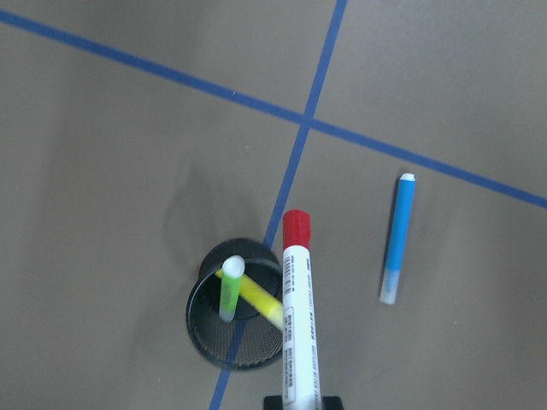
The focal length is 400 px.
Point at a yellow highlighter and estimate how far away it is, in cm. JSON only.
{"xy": [268, 307], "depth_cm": 30.5}
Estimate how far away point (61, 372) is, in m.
0.385
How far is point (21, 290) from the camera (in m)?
0.372
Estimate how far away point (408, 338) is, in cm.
42.8
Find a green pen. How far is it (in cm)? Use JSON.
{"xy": [234, 265], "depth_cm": 28.5}
